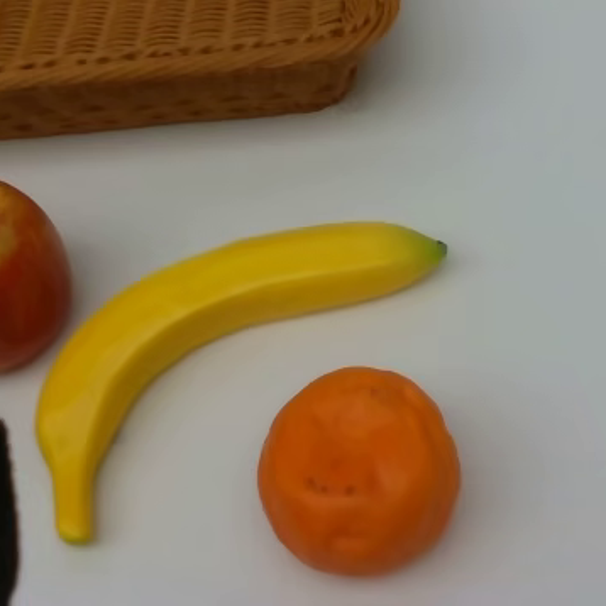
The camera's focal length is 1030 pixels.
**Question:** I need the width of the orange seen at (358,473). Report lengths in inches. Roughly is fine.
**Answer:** approximately 3 in

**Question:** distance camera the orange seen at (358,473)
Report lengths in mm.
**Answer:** approximately 358 mm

